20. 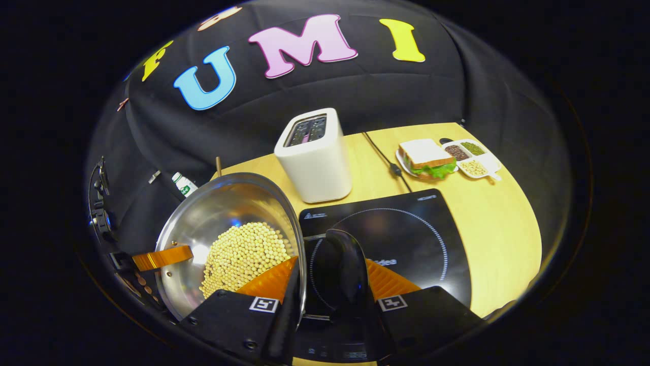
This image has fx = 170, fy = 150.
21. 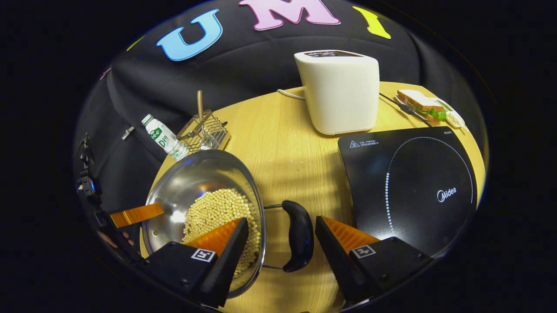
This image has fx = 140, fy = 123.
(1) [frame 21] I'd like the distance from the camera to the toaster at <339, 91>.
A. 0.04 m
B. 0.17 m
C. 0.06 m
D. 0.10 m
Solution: B
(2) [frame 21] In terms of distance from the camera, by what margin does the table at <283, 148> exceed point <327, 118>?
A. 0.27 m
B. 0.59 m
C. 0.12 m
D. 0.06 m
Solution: D
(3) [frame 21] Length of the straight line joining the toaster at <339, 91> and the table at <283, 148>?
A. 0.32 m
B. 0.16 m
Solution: B
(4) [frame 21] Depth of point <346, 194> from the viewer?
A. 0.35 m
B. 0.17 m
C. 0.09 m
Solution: B
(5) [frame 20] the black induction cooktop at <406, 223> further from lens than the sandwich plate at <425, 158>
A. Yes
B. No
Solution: B
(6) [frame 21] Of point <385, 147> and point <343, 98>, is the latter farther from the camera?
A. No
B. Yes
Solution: B
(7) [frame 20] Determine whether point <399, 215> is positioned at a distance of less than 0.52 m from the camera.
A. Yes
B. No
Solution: A
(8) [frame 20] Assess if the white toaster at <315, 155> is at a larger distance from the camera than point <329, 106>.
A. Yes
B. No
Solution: B
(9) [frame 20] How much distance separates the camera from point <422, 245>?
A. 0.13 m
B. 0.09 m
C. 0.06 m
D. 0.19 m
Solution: D
